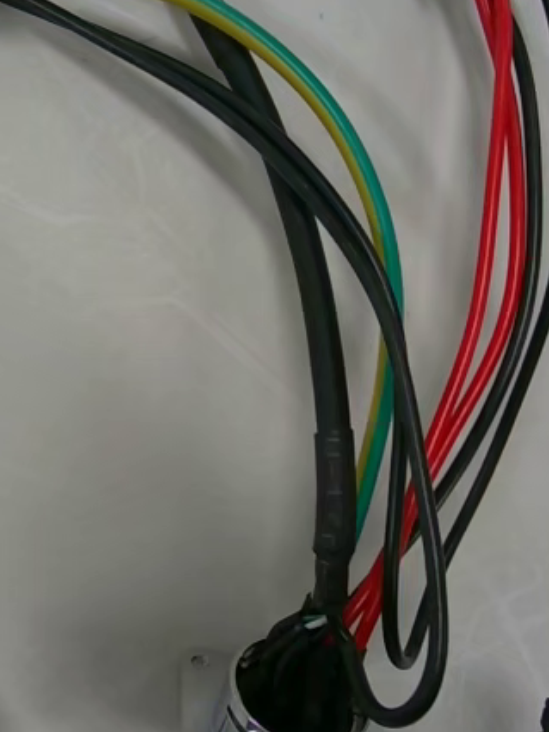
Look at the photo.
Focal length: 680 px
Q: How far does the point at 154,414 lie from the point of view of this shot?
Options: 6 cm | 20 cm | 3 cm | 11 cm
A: 11 cm
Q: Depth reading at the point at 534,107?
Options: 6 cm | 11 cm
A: 11 cm
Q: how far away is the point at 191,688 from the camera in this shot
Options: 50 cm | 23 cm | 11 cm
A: 11 cm
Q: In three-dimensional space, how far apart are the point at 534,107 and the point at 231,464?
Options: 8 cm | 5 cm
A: 8 cm
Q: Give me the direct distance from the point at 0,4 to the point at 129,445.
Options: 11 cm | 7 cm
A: 7 cm
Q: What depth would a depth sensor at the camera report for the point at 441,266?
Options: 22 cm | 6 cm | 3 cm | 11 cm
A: 11 cm
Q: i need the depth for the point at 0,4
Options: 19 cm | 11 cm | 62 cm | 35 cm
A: 11 cm
